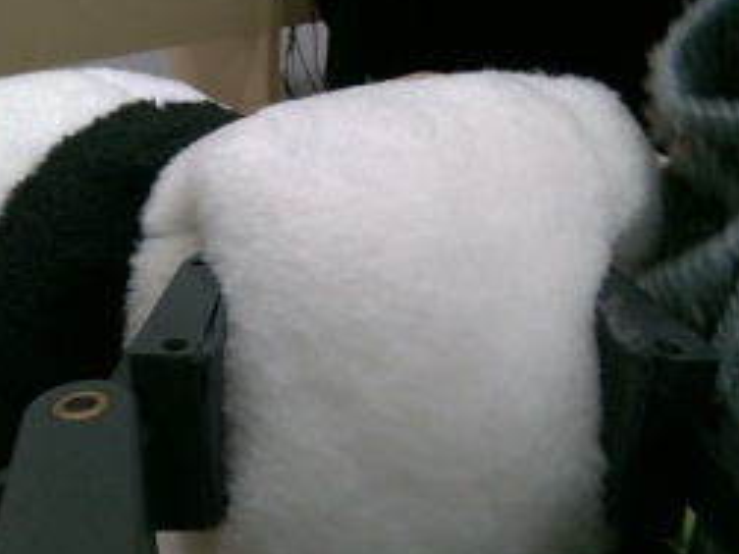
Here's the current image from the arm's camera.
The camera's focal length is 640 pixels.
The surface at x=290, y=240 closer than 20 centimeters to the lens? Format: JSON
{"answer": true}

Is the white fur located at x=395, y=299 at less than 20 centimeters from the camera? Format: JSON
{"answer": true}

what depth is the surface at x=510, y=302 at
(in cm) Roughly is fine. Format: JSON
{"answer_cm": 8}

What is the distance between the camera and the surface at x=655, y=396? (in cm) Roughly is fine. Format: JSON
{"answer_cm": 7}

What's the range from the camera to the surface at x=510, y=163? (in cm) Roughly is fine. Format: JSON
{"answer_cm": 9}

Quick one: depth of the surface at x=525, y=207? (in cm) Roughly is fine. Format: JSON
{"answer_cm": 8}

